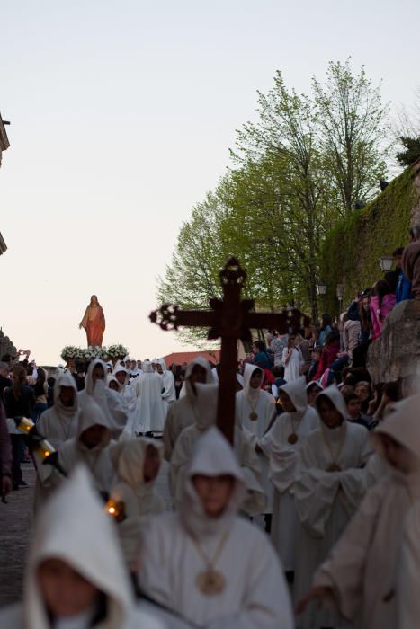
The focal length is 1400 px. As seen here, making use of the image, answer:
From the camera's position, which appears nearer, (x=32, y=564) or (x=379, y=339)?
(x=32, y=564)

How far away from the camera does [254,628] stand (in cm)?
582

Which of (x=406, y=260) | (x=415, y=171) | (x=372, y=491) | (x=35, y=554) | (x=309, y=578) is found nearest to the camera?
(x=35, y=554)

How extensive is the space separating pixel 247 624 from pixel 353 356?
53.0ft

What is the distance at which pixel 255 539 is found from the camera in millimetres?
6039

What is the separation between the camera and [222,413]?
967cm

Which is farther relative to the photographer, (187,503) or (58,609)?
(187,503)

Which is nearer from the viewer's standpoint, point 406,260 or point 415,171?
point 406,260

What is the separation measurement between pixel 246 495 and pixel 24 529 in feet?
16.2

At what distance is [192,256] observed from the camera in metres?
70.2

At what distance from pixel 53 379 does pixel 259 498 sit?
71.3 feet

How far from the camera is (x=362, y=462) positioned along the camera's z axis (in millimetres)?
10906

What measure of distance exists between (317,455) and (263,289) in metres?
43.5

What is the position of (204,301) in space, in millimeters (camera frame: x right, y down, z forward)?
(-265, -641, 68625)

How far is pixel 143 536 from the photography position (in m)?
6.32

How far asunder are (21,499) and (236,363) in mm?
10943

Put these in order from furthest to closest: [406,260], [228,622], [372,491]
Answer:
1. [406,260]
2. [372,491]
3. [228,622]

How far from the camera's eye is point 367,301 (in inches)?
882

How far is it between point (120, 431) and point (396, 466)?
7237 millimetres

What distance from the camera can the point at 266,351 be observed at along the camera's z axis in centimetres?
3180

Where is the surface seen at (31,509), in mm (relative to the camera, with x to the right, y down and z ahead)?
(-2326, 2543, 18234)

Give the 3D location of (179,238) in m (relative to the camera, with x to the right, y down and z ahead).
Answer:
(-1.58, -3.92, 71.94)

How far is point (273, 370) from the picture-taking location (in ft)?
84.2
